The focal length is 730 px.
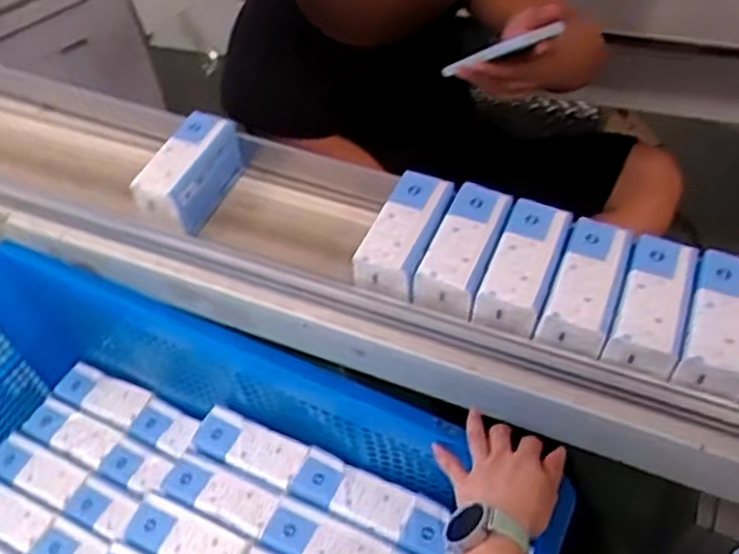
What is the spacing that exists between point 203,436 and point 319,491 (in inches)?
6.57

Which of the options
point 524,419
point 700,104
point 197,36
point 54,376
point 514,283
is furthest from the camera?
point 197,36

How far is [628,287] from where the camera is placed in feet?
2.40

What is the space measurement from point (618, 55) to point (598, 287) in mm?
678

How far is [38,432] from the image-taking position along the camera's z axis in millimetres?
1050

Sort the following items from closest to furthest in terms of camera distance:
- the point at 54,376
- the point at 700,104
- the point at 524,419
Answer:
the point at 524,419
the point at 54,376
the point at 700,104

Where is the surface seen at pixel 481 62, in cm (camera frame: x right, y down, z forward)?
(12.3, -23.6, 80.8)

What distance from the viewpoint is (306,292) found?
0.82 metres

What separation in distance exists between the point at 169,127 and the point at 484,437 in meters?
0.62

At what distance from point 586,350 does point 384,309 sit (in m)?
0.21

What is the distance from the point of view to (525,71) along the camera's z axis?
2.728ft

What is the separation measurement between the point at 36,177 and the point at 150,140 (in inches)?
6.43

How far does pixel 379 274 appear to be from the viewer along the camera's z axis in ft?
2.53

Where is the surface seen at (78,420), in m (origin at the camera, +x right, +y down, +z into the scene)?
(-0.418, 0.206, 1.051)

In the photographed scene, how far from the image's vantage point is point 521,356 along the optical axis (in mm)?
751

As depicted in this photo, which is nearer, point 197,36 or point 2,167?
point 2,167

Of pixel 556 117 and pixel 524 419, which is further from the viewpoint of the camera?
pixel 556 117

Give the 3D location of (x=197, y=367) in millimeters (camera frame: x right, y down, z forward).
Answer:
(-213, 112, 910)

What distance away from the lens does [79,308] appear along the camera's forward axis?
939 mm

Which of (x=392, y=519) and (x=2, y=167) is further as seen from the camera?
(x=2, y=167)

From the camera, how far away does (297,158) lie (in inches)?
36.68

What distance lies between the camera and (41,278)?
919 millimetres

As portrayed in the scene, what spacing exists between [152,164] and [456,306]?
1.306ft
